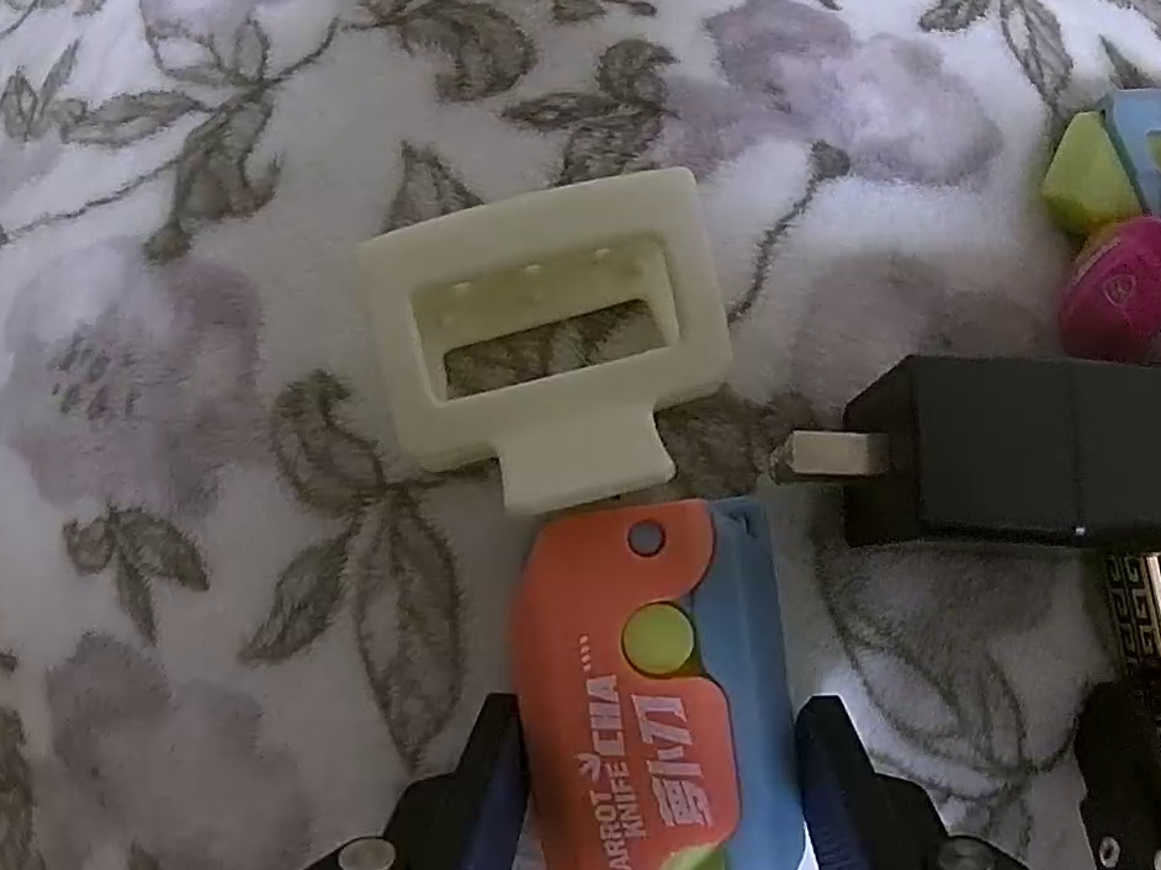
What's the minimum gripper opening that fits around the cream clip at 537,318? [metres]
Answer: Something like 0.050 metres.
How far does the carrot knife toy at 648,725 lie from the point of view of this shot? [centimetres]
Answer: Its depth is about 10.4 centimetres.
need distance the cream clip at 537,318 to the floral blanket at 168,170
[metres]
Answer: Around 0.094 metres, point to point.
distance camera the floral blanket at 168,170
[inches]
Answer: Somewhere near 4.9 inches.
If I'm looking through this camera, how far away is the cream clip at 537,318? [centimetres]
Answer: It's roughly 12.0 centimetres from the lens.
